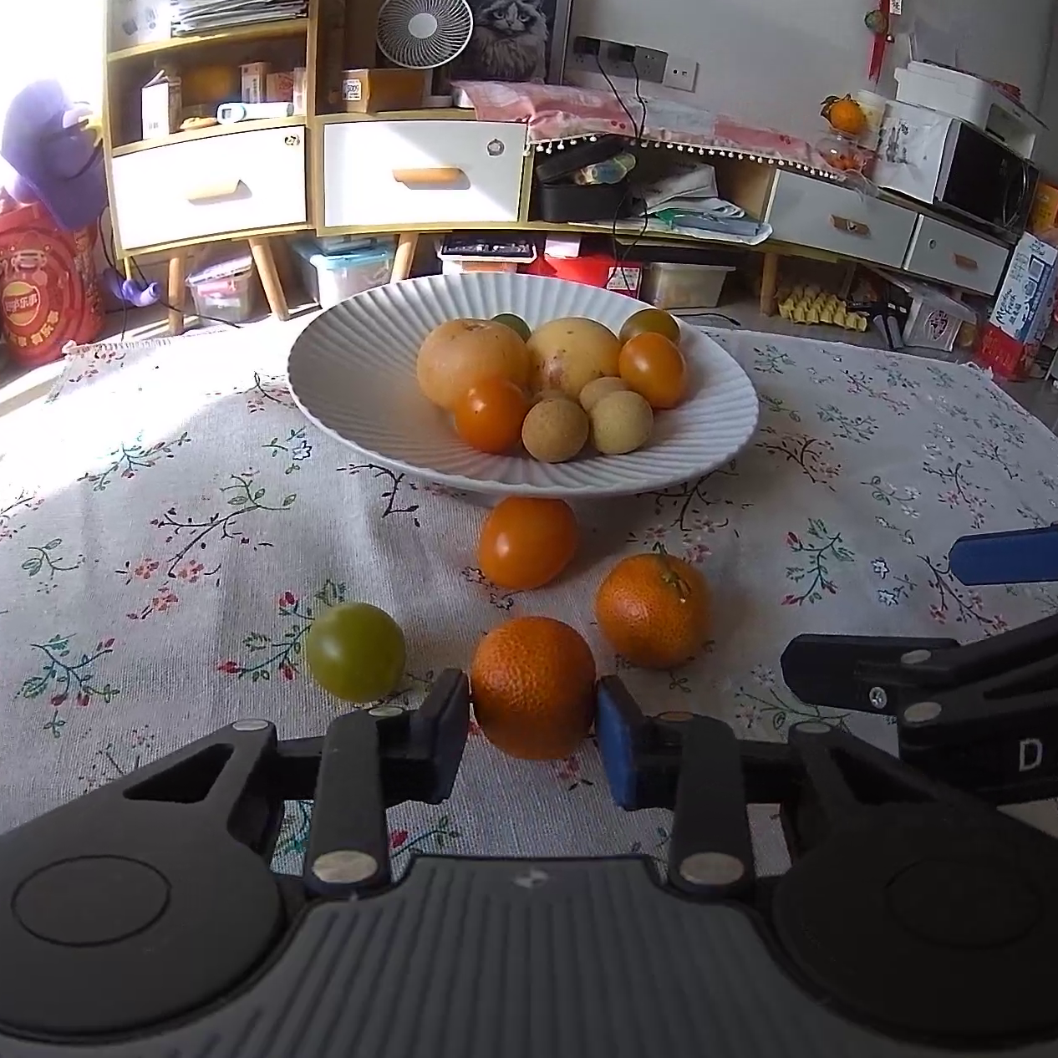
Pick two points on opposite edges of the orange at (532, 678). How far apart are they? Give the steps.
True span ≈ 3.4 cm
Endpoints: (525, 759), (539, 616)
Span in the image = √((539 − 525)² + (759 − 616)²) = 144 px
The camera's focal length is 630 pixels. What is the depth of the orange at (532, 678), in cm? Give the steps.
Depth = focal length × true span ÷ span in the image = 630 × 3.4 ÷ 144 = 14.9 cm
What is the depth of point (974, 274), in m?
1.32
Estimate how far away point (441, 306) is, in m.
0.32
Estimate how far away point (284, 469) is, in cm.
24.4
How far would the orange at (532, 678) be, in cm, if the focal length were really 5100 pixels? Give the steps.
Depth = focal length × true span ÷ span in the image = 5100 × 3.4 ÷ 144 = 120.4 cm
